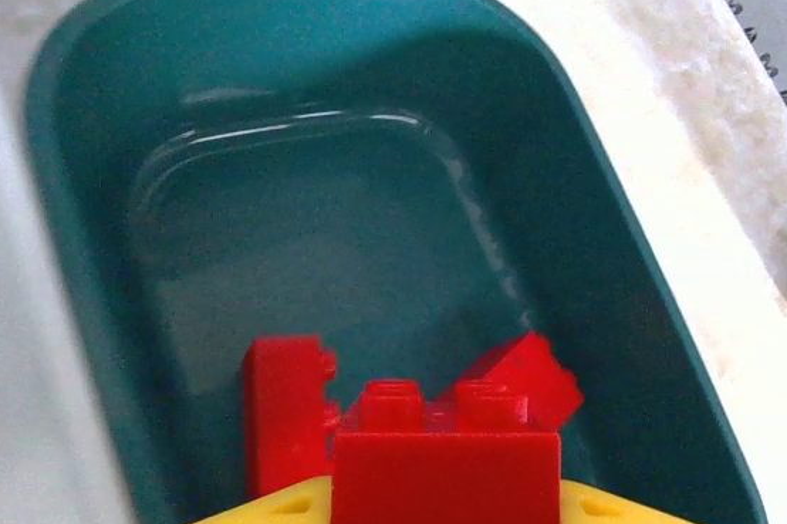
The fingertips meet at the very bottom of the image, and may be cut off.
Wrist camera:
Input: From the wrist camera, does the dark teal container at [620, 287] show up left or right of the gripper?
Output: right
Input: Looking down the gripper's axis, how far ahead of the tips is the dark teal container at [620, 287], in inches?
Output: about 4.5 in
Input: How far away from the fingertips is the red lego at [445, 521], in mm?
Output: about 24 mm
